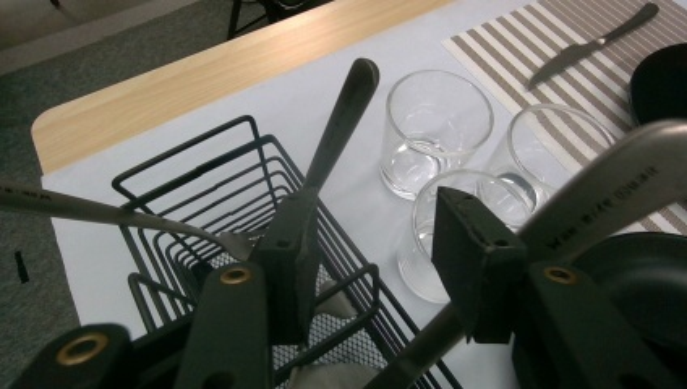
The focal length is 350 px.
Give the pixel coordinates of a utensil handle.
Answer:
[337,128]

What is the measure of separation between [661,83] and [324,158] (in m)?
0.402

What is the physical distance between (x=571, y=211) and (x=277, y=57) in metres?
0.375

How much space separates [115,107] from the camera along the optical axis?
0.360 meters

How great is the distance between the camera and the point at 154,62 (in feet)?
4.017

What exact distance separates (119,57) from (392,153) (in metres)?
1.355

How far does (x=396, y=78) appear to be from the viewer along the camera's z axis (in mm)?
363

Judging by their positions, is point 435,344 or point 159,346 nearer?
point 159,346

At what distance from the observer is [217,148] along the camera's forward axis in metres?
0.318

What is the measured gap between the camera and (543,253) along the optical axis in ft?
0.264

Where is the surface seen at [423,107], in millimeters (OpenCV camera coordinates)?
(63, -69, 277)

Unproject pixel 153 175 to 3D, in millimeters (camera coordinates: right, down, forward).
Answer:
(-166, -16, 303)

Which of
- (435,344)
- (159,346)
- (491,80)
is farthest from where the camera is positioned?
(491,80)

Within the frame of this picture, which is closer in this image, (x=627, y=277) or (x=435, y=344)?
(x=435, y=344)

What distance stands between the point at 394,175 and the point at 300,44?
0.736 feet

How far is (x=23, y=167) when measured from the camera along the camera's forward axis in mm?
1026

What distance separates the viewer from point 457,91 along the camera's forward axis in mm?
258

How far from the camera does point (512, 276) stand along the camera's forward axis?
0.072 metres
